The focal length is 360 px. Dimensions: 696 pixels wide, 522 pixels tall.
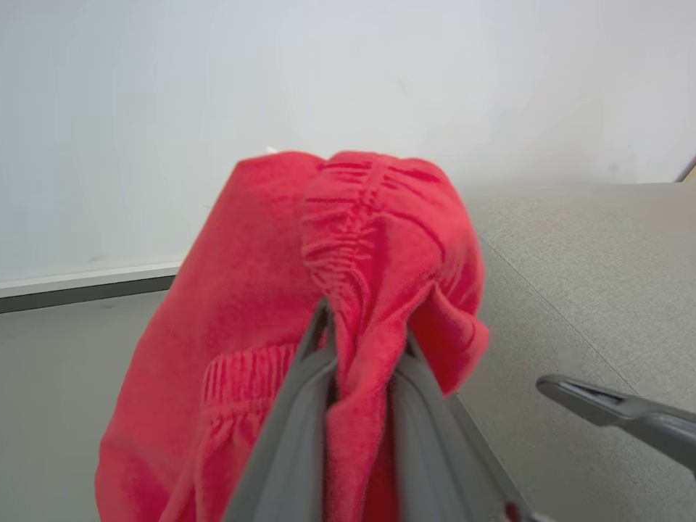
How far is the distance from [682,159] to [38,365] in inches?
78.01

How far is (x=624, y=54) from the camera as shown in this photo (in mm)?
815

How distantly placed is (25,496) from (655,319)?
2.737 ft

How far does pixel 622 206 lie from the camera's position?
60.3 cm

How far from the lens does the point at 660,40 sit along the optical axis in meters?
0.826

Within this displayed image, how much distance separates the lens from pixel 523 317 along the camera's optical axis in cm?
45.4

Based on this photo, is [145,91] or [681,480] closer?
[681,480]

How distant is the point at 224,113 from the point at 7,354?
1.803 ft

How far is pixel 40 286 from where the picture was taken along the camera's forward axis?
620mm

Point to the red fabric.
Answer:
(262, 275)

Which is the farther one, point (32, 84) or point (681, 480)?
point (32, 84)

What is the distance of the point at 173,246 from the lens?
0.692 meters

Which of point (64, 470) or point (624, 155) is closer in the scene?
point (64, 470)

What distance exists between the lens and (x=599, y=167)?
3.580 ft

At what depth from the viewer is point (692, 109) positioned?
1.088 metres

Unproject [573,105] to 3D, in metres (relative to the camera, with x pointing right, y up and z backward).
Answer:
(0.555, 0.383, -0.868)

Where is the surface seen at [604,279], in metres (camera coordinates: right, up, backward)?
(0.334, -0.024, -0.453)

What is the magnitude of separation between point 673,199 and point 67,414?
3.669 feet
